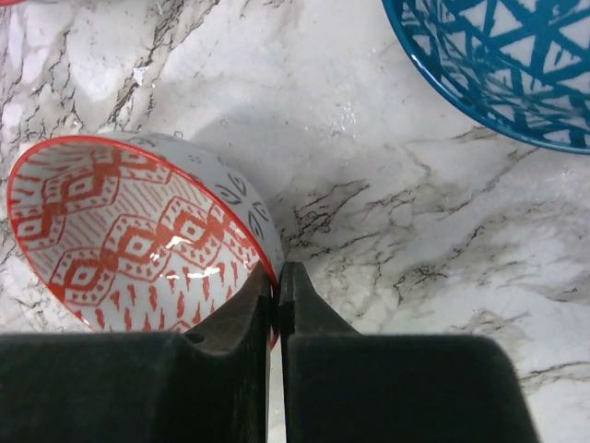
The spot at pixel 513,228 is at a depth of 0.15 metres.
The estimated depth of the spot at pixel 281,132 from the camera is 0.17 metres.
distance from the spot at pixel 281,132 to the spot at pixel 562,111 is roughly 0.11 metres
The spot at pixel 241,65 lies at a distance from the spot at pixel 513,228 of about 0.14 metres.
